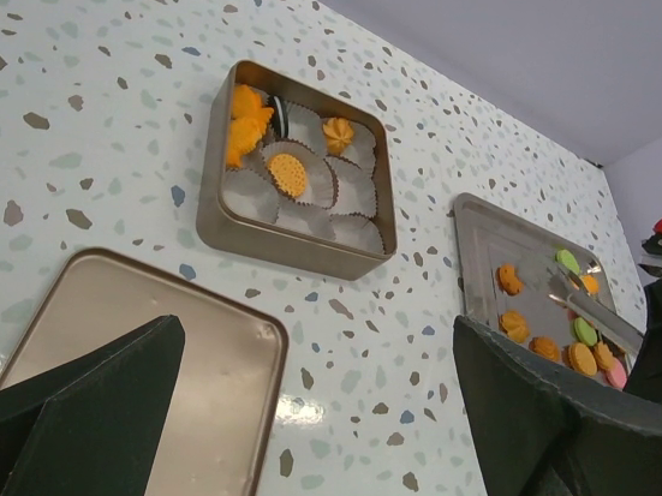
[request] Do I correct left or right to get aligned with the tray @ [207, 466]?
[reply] left
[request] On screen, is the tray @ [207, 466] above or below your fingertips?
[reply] below
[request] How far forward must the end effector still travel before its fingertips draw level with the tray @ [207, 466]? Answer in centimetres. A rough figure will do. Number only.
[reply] 3
